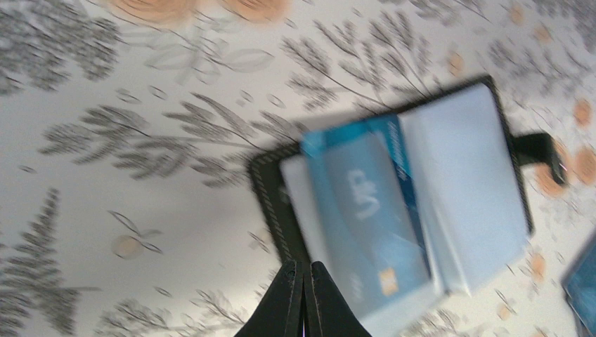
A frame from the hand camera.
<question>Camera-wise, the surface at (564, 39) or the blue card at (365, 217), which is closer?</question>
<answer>the blue card at (365, 217)</answer>
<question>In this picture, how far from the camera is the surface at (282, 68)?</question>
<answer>approx. 13.5 centimetres</answer>
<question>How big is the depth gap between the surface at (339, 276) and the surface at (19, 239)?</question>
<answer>approx. 3.3 centimetres</answer>
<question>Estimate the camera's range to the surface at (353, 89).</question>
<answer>approx. 14.8 centimetres</answer>
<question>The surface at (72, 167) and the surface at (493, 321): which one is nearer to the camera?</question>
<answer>the surface at (72, 167)</answer>
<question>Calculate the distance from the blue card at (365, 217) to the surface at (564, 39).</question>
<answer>approx. 21.2 centimetres</answer>
